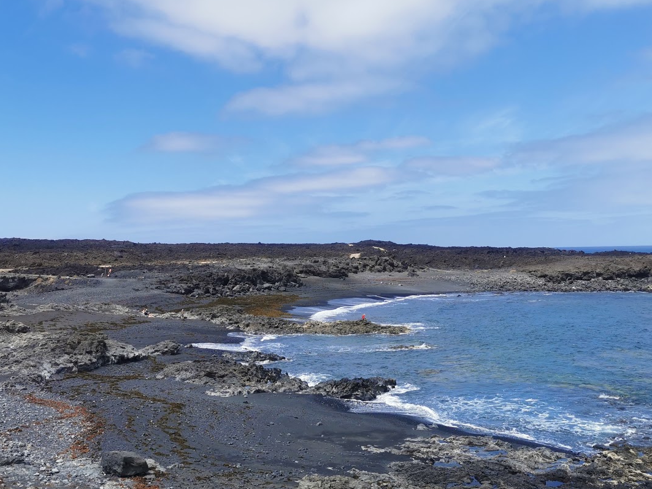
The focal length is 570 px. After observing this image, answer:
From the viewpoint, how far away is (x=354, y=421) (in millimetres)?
15937

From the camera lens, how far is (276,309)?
41259 millimetres

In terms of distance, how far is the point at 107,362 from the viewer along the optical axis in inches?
853

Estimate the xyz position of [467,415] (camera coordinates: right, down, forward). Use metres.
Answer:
(4.15, 5.06, 16.83)

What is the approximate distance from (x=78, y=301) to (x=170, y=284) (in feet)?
32.2

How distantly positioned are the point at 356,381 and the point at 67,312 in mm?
22908

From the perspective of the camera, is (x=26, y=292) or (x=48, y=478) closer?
(x=48, y=478)

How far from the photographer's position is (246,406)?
1682cm

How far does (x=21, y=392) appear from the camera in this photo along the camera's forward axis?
16.9 metres

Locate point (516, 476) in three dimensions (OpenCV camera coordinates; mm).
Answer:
(3965, 4855, 11938)

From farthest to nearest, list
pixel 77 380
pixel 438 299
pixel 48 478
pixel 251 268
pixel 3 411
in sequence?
pixel 251 268 → pixel 438 299 → pixel 77 380 → pixel 3 411 → pixel 48 478

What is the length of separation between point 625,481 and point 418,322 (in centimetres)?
2493

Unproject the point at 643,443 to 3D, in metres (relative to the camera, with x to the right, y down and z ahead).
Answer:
(7.90, 4.99, 14.46)

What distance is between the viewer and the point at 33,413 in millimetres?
14794

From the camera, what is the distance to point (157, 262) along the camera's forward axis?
72.0 metres

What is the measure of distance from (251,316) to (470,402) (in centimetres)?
1939

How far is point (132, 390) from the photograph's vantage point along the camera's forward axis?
1802 cm

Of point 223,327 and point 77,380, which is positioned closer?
point 77,380

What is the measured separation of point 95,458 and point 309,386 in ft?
28.5

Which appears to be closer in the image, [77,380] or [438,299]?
[77,380]

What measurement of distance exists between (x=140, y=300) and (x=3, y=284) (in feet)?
40.6

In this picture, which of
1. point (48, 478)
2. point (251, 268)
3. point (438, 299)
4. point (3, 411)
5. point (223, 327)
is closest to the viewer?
point (48, 478)

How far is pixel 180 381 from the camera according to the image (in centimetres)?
1931
